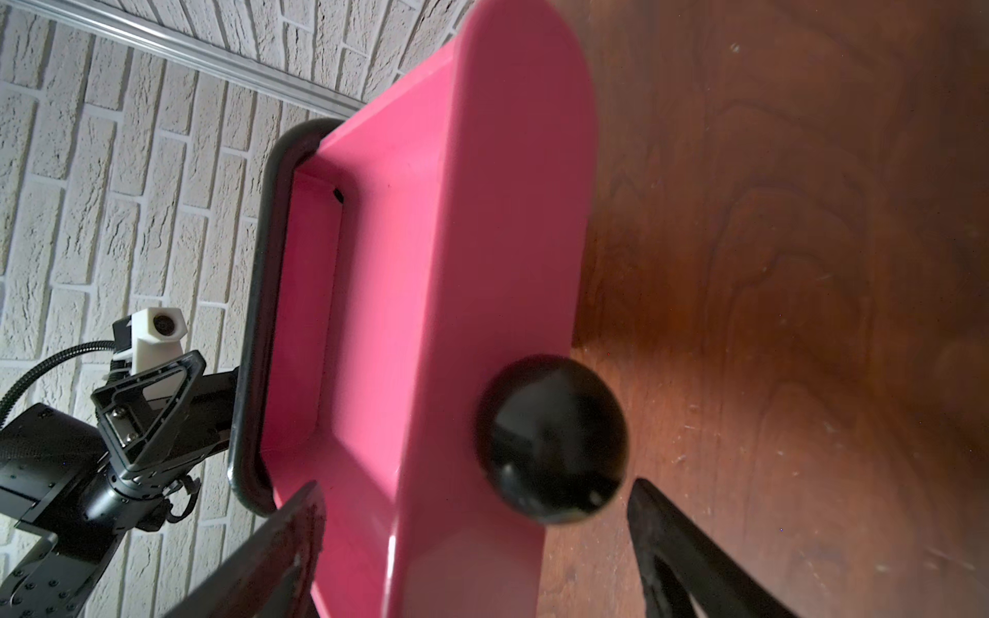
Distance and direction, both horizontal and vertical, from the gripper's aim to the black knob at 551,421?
right: 0.012 meters, up: 0.045 meters
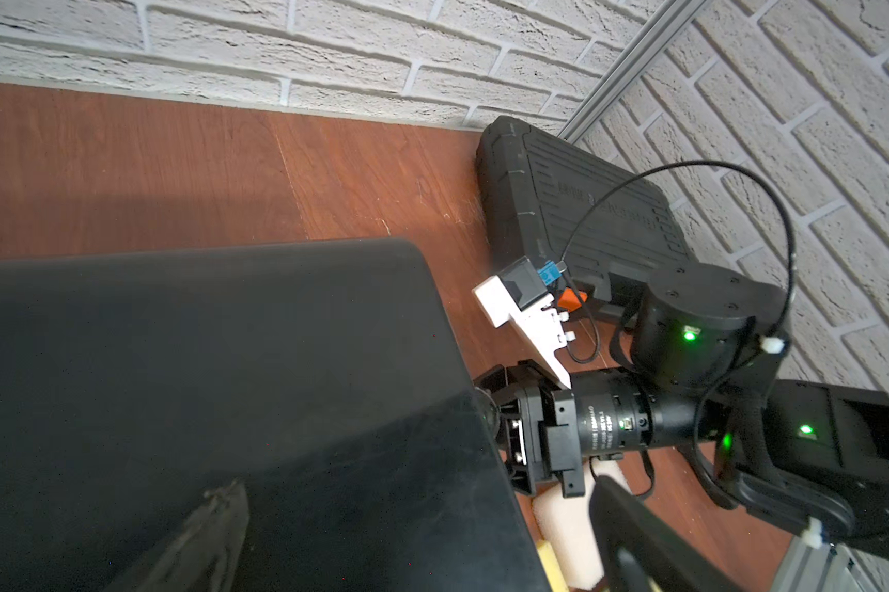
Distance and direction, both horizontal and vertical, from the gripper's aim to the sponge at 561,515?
right: 0.129 meters, down: 0.228 meters
